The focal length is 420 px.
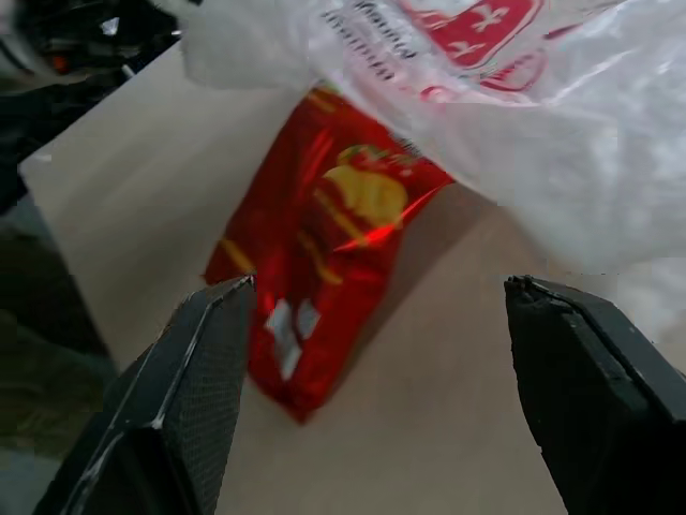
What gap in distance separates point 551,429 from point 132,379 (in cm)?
7.2

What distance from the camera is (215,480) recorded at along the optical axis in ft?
0.23

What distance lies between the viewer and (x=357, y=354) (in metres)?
0.19

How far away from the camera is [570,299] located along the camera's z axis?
76 mm

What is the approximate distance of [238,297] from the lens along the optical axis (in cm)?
8.9

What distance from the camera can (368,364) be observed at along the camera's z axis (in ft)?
0.62

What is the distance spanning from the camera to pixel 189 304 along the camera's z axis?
78 millimetres

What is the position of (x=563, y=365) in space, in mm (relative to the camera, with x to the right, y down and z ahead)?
(39, 18, 72)

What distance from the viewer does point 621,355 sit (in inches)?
2.51

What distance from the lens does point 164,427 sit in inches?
2.20

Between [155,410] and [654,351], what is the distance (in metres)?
0.07

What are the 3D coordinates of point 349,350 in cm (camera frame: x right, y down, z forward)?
(0.6, 4.3, 19.7)

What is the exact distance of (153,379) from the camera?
6.1 centimetres

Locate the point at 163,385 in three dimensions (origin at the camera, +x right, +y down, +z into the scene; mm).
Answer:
(-25, 18, 60)
